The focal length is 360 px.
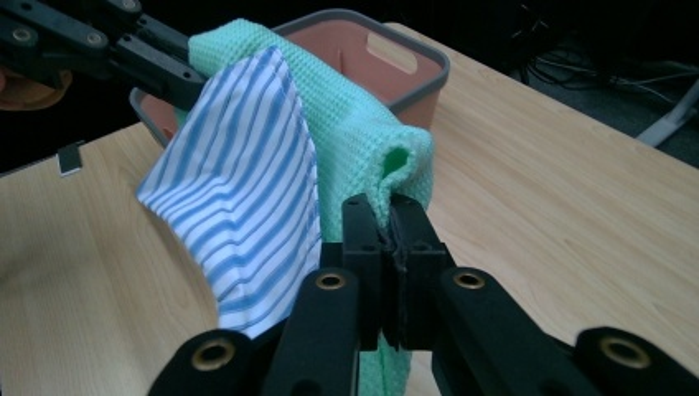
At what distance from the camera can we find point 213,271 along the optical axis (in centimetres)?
12.5

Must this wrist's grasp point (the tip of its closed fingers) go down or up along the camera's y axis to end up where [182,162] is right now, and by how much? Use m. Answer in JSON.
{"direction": "up", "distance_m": 0.022}

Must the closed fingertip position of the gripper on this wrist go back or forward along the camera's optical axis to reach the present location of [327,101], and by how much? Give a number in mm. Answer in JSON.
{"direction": "forward", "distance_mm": 29}

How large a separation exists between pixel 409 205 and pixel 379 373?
4.3 cm

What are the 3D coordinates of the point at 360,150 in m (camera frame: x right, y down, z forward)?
(0.004, -0.015, 0.113)

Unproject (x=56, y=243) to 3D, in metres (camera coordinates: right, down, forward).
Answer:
(-0.274, 0.043, 0.334)

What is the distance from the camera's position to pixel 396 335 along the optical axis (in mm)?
79

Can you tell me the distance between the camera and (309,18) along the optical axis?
42.4 centimetres

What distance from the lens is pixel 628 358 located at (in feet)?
0.167

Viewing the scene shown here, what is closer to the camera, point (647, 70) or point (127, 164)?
point (127, 164)

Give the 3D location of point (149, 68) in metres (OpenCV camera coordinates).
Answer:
(-0.088, -0.057, 0.158)

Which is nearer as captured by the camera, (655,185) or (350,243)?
(350,243)

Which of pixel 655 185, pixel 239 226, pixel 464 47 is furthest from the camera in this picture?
pixel 464 47

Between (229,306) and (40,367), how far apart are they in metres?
0.260

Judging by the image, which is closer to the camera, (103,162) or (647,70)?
(103,162)

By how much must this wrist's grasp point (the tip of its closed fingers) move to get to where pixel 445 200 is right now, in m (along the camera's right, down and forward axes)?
(0.087, -0.004, 0.240)

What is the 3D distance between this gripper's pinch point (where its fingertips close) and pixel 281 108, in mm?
58

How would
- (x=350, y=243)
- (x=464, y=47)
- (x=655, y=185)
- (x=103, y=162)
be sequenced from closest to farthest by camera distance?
1. (x=350, y=243)
2. (x=655, y=185)
3. (x=103, y=162)
4. (x=464, y=47)

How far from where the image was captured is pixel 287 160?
13.0cm

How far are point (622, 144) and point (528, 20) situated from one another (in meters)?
1.383

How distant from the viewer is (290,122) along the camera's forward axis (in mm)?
132

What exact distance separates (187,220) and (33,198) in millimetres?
348

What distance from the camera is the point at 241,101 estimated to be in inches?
5.61

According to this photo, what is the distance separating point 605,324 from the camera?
0.886ft

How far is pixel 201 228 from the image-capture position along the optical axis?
13.9 centimetres

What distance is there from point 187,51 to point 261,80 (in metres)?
0.053

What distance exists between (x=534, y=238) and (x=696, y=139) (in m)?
1.582
